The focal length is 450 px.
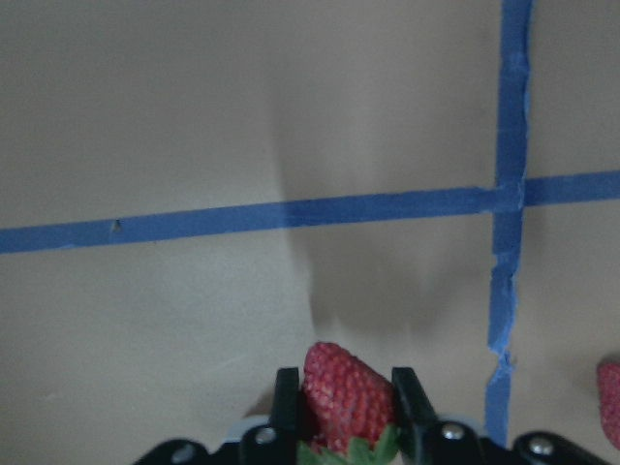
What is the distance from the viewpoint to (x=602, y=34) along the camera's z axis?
131 millimetres

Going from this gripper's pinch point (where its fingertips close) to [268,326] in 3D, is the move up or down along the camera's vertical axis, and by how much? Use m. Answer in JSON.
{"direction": "up", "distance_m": 0.022}

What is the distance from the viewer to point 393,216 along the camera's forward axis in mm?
154

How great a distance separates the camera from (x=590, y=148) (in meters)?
0.14

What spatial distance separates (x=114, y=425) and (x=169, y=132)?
0.436 feet

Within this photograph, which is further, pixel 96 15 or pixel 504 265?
pixel 504 265

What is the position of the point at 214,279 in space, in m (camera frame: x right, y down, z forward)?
(-0.036, 0.017, 0.167)

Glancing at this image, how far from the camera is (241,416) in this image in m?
0.19

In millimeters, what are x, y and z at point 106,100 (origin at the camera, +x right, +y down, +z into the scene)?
(-67, -44, 146)

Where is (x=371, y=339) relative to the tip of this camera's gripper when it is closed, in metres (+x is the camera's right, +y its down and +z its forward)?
(0.011, -0.017, 0.012)

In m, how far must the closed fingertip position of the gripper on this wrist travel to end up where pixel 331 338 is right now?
0.02

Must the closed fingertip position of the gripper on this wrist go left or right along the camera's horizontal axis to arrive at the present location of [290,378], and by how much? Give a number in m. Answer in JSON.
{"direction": "left", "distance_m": 0.019}

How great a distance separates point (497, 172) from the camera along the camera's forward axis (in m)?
0.15

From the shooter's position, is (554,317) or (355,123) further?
(554,317)

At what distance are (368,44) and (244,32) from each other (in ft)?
0.12

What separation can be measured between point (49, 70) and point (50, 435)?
0.16 meters

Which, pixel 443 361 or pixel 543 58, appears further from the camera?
pixel 443 361

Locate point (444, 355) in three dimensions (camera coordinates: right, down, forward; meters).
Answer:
(0.051, 0.047, 0.173)

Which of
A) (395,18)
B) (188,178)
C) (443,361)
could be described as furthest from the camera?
(443,361)

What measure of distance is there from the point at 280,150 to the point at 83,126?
0.217 feet

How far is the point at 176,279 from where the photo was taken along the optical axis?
168 mm

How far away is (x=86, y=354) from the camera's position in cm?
18.3

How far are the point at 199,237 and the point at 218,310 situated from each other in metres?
0.03

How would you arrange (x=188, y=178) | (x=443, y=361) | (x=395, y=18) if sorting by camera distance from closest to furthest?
1. (x=395, y=18)
2. (x=188, y=178)
3. (x=443, y=361)

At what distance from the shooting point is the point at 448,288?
0.535 ft

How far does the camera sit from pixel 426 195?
0.15 m

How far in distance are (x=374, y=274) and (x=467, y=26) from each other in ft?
0.28
